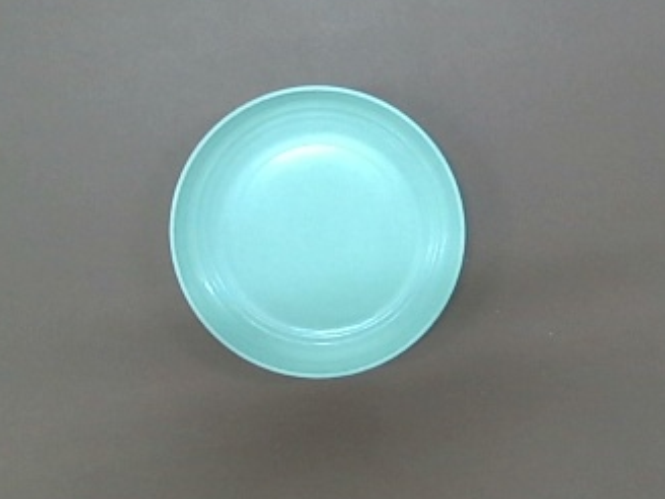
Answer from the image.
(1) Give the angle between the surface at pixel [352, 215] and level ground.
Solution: approx. 2°
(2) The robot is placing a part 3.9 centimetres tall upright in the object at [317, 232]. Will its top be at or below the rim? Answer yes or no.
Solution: no
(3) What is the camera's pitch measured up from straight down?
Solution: approx. 9°
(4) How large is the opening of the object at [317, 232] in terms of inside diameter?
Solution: approx. 18.5 centimetres
